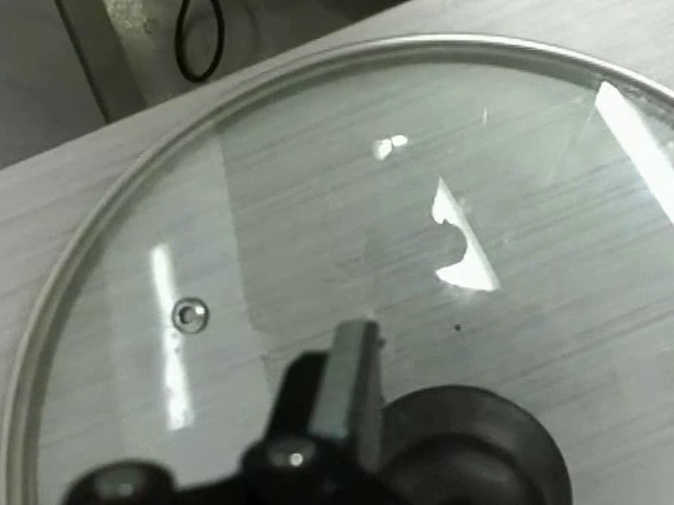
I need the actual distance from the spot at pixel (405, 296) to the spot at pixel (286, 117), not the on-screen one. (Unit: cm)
6.3cm
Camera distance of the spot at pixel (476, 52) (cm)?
27.1cm
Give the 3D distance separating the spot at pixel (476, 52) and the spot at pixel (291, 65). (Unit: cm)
5.4cm
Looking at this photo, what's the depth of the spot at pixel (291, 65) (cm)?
28.0cm
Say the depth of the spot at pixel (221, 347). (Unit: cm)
28.7cm
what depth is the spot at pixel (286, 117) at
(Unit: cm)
28.3cm
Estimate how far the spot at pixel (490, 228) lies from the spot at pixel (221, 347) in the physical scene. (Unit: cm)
8.7cm
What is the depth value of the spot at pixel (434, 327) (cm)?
27.8cm
